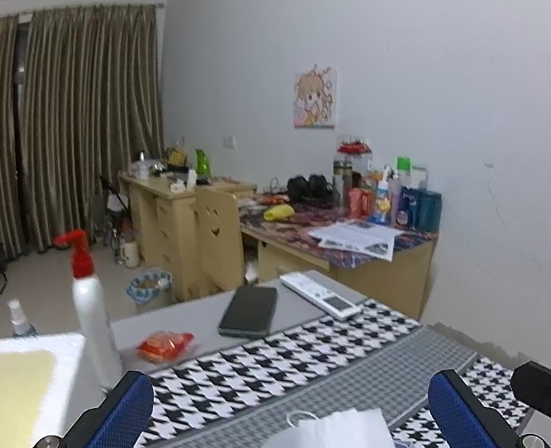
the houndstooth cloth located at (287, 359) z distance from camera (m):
0.43
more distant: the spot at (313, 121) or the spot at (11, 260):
spot at (11, 260)
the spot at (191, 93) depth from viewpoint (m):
2.87
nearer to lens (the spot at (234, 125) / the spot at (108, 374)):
spot at (108, 374)
